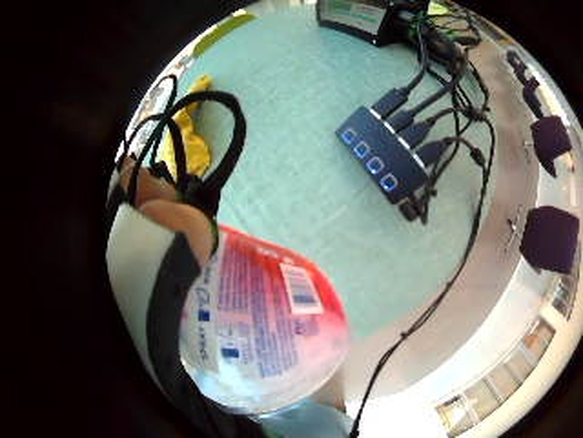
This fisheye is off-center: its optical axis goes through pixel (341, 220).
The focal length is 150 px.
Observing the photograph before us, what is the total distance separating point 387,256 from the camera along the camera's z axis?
0.173 metres

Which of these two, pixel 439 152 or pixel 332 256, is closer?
pixel 439 152

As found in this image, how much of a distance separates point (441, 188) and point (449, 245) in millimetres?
83

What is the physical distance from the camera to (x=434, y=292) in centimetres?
19.9

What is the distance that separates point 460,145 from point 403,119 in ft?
0.404

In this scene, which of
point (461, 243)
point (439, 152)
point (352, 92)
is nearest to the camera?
point (439, 152)

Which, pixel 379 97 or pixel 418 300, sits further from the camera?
pixel 418 300

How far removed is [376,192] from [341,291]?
12.9 cm

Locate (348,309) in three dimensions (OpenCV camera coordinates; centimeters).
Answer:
(1.0, 12.6, 18.9)

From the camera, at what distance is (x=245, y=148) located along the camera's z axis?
136 millimetres

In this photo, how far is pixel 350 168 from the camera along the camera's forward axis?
0.149m

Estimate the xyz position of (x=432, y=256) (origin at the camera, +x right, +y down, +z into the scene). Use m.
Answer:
(0.126, 0.049, 0.179)

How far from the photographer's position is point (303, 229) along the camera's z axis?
6.25 inches

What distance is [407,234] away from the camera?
168 millimetres

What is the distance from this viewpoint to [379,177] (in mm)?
121

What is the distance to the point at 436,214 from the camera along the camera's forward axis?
0.545ft

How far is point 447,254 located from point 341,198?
0.175 metres

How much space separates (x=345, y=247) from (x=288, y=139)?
134 mm

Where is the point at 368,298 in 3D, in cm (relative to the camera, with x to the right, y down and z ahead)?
(3.7, 10.7, 18.6)

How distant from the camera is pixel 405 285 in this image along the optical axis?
0.186m

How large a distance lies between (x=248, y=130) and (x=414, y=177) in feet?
0.602

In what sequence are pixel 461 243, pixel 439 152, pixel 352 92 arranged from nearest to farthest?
pixel 439 152 < pixel 352 92 < pixel 461 243
